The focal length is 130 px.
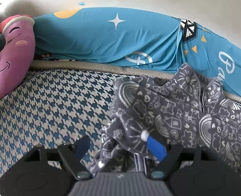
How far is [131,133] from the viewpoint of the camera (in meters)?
0.181

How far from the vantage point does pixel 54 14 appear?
1.048 feet

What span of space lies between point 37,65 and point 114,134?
0.357m

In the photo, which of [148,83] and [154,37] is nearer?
[148,83]

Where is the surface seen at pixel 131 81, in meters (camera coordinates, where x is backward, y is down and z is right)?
(-0.264, -0.035, 0.023)

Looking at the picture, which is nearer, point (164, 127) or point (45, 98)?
point (164, 127)

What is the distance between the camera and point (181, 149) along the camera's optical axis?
0.270 ft

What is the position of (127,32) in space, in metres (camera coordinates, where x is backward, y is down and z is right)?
(-0.314, -0.182, 0.018)

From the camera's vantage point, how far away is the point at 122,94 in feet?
0.747

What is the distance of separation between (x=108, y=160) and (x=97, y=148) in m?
0.042

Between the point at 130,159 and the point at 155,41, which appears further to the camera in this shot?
the point at 155,41

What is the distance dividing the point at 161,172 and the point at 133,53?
0.327m

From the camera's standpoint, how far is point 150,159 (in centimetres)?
17.8

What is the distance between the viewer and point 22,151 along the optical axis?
0.178m

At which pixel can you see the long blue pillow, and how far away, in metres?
[109, 42], 0.336 metres

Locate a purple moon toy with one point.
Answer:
(14, 58)

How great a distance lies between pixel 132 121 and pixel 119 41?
24.1 cm

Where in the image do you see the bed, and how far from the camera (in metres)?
[50, 106], 0.256 metres

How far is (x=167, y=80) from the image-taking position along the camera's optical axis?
331mm

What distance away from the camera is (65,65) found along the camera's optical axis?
34.7 centimetres
